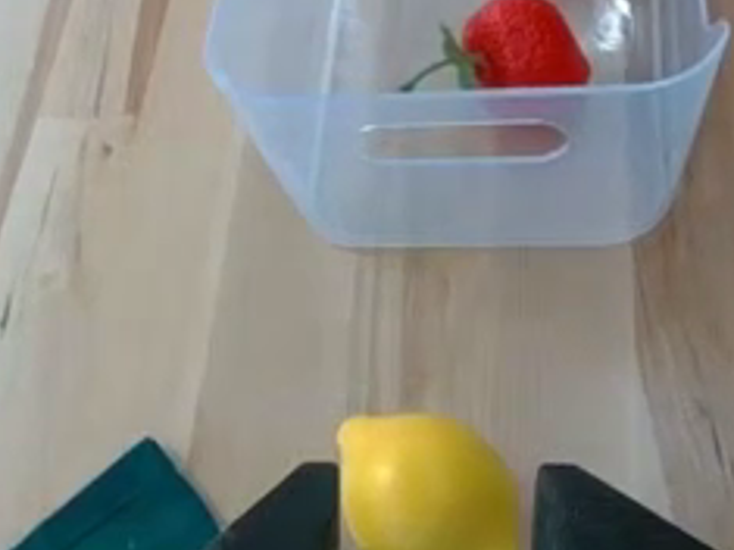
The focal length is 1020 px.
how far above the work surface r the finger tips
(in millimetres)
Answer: I'd estimate 173 mm.
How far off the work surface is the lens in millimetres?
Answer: The camera is at 279 mm.
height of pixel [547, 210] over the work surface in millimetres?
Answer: It's 16 mm up.
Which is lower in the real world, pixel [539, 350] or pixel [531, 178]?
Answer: Pixel [539, 350] is lower.
